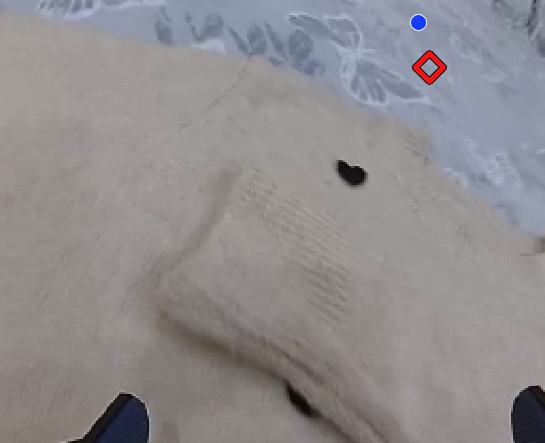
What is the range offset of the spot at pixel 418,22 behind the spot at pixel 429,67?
4.1 inches
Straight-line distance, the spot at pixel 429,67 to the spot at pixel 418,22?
6.0 inches
